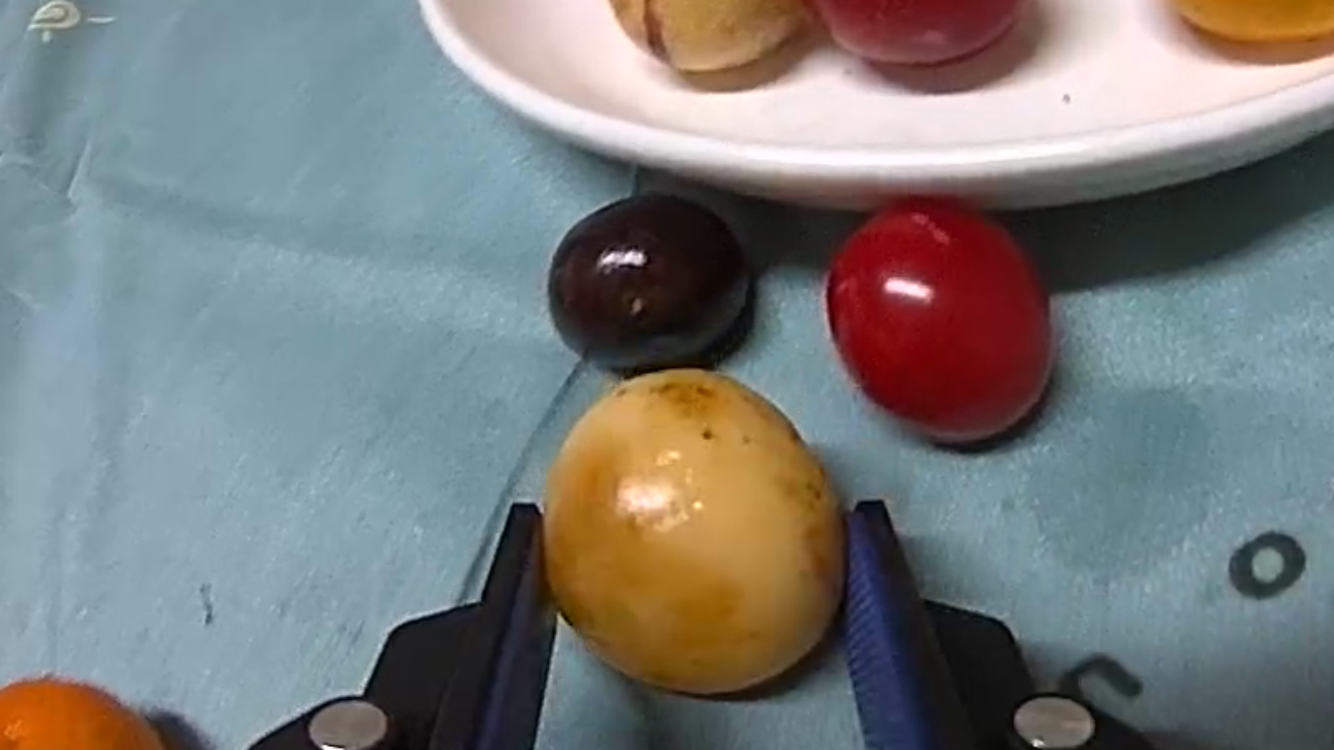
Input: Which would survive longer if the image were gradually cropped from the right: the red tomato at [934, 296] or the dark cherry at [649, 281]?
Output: The dark cherry
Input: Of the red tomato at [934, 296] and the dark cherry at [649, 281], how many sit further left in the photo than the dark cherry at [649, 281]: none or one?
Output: None
